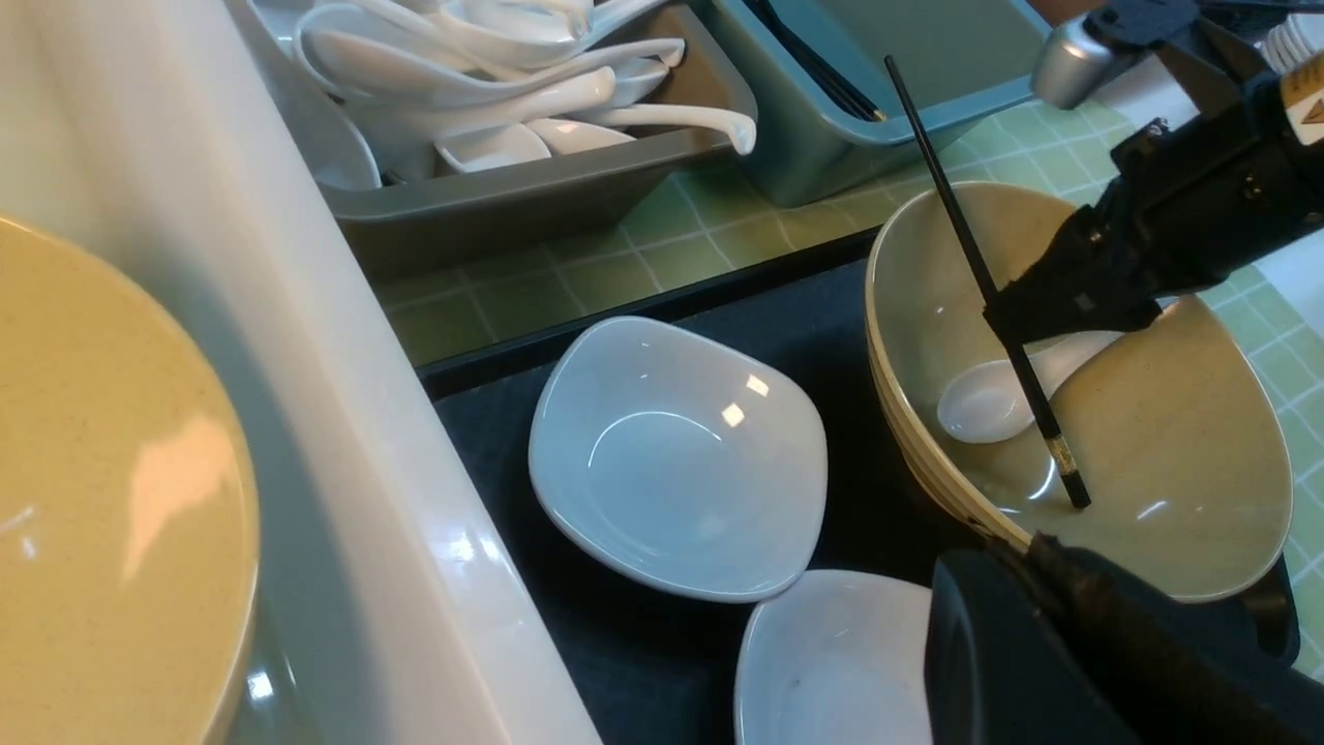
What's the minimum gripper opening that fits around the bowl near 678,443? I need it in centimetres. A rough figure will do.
roughly 13 centimetres

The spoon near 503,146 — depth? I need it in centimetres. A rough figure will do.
roughly 43 centimetres

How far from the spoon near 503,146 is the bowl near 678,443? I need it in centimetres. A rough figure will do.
roughly 16 centimetres

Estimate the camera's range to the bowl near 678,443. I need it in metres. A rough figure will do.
roughly 0.43 metres

